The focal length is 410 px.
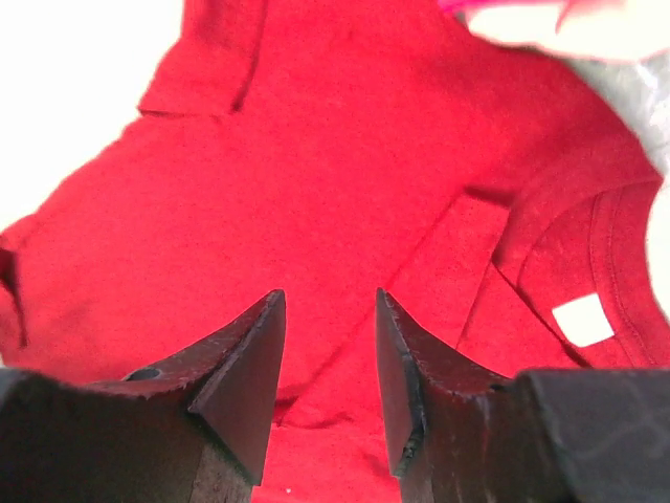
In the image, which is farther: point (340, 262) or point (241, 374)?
point (340, 262)

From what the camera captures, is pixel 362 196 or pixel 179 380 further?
pixel 362 196

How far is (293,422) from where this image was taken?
343 mm

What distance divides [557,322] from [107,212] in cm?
36.0

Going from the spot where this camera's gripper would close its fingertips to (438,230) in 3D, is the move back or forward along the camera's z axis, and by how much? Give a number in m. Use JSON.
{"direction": "forward", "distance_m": 0.104}

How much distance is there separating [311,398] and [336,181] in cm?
17.5

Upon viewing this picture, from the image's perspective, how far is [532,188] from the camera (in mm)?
227

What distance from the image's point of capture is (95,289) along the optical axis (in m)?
0.392

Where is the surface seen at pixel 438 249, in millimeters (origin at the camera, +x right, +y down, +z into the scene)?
(59, 0, 257)

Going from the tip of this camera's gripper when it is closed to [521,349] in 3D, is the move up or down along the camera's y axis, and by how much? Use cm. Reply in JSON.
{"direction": "down", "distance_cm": 4.3}

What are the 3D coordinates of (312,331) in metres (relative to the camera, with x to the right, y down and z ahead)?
(-0.024, 0.062, 0.310)

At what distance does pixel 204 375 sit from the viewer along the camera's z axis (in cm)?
7.4

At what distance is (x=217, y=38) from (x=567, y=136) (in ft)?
0.732

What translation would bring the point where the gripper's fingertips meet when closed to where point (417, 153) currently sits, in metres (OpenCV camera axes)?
(0.049, -0.076, 0.096)

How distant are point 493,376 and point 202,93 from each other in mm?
278

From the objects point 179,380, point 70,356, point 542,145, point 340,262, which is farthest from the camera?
point 70,356

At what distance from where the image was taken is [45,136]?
1.180 ft

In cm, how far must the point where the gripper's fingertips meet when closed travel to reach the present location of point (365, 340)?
15.4

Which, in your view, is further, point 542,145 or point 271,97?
point 271,97

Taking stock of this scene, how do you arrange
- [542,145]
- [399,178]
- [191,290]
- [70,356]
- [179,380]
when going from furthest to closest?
[70,356] → [191,290] → [399,178] → [542,145] → [179,380]

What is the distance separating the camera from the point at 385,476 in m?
0.317

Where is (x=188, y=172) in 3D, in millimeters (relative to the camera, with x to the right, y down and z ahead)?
(-117, -59, 311)

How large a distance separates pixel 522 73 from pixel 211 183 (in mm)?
217

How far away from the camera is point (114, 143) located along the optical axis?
33.2 centimetres

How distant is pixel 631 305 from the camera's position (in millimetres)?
224

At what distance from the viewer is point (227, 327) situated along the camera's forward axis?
0.350 ft

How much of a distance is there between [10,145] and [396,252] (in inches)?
14.77
